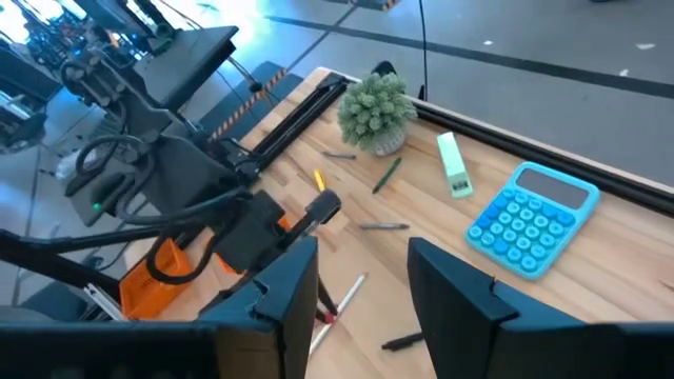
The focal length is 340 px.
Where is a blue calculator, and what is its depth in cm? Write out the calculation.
Location: (534, 216)
Opposite edges: (498, 262), (566, 174)
Apparent size = √((566 − 498)² + (262 − 174)²) = 111 px
Actual size ≈ 15.8 cm
Distance = focal length × actual size / apparent size = 340 × 15.8 / 111 = 48.4 cm
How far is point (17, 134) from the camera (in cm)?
425.2
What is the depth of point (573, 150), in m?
1.405
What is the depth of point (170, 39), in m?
1.429
